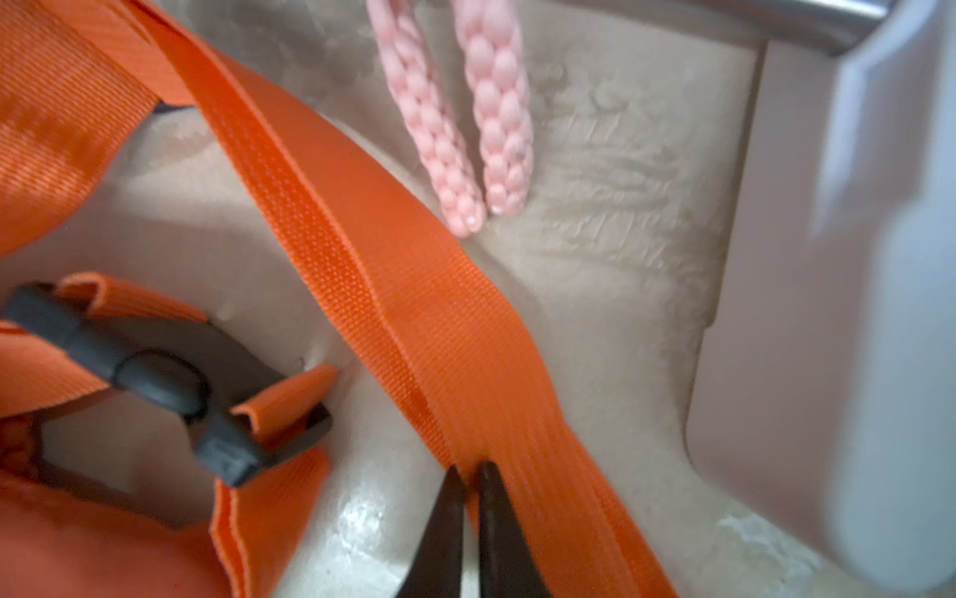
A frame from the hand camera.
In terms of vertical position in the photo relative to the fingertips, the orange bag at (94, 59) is further up.
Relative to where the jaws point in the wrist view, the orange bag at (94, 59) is 10.2 cm up.
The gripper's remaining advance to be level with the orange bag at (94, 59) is 5.3 cm.
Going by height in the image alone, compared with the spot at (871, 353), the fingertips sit lower.
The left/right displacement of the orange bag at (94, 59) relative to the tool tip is 11.2 cm to the left.
